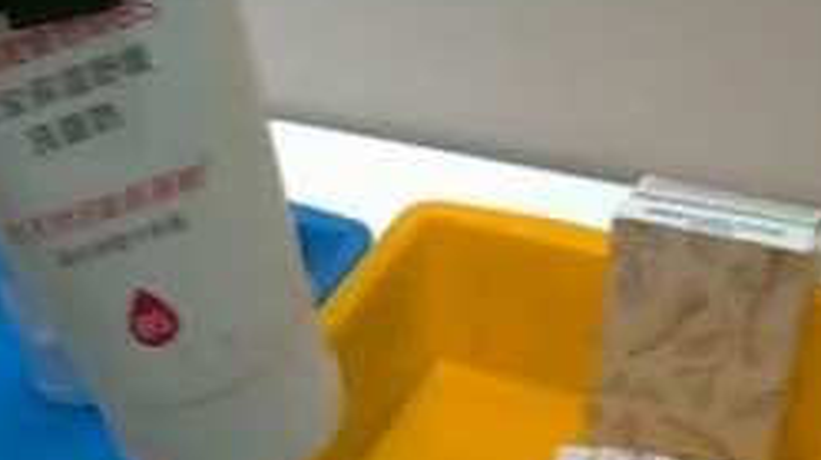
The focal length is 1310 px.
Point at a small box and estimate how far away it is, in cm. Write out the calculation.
Position in the image: (716, 276)
Endpoints: (608, 306), (796, 347)
Apparent span = √((796 - 608)² + (347 - 306)²) = 192 px
Physical span ≈ 5.3 cm
Depth = focal length × physical span / apparent span = 1310 × 5.3 / 192 = 36.2 cm
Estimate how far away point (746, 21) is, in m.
0.512
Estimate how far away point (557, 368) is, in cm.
46.5
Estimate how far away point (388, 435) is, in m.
0.459
